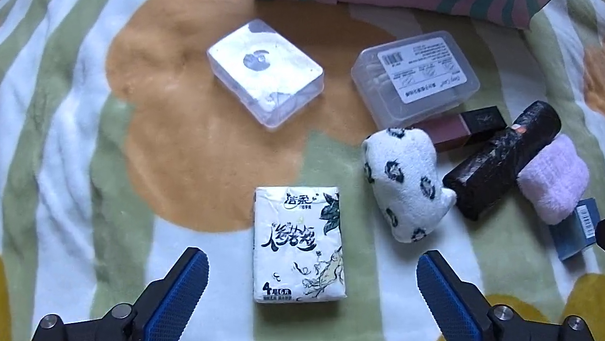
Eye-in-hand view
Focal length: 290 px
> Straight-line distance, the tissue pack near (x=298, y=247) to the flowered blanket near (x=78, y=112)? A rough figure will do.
Around 218mm.
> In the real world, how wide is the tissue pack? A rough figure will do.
45mm or so.
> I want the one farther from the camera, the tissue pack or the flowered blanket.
The flowered blanket is further.
